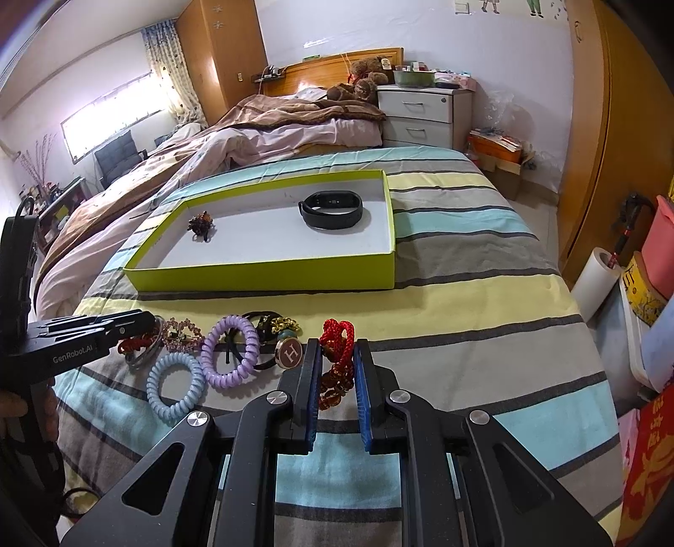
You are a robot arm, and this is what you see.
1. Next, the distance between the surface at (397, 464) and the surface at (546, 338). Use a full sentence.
In the real scene, the surface at (397, 464) and the surface at (546, 338) are separated by 5.0 in, point to point.
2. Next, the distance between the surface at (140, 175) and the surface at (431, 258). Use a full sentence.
In the real scene, the surface at (140, 175) and the surface at (431, 258) are separated by 63.0 in, point to point.
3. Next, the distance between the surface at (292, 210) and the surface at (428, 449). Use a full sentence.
In the real scene, the surface at (292, 210) and the surface at (428, 449) are separated by 10.9 in, point to point.
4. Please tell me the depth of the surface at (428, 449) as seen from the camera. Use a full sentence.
In this image, the depth of the surface at (428, 449) is roughly 2.2 in.
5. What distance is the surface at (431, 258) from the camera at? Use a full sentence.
Looking through the camera, the surface at (431, 258) is about 7.9 in away.
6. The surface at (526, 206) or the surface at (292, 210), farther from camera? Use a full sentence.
From the camera's viewpoint, the farther of the surface at (526, 206) and the surface at (292, 210) is the surface at (526, 206).
